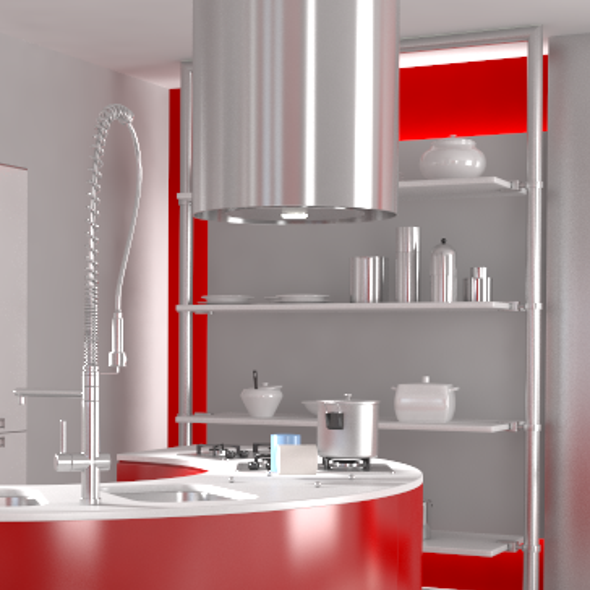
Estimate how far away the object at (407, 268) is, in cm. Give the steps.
Opposite edges: (407, 225), (407, 302)
Real size ~ 33.1 cm
Apparent size = 302 - 225 = 77 px
Focal length ~ 1440 px
Depth = focal length * real size / apparent size = 1440 * 33.1 / 77 = 619.0 cm
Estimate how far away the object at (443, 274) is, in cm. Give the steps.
Opposite edges: (443, 237), (443, 302)
Real size ~ 27.6 cm
Apparent size = 302 - 237 = 65 px
Depth = focal length * real size / apparent size = 1440 * 27.6 / 65 = 611.4 cm
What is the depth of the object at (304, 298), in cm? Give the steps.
Opposite edges: (275, 297), (328, 297)
Real size ~ 23.5 cm
Apparent size = 328 - 275 = 53 px
Depth = focal length * real size / apparent size = 1440 * 23.5 / 53 = 638.5 cm
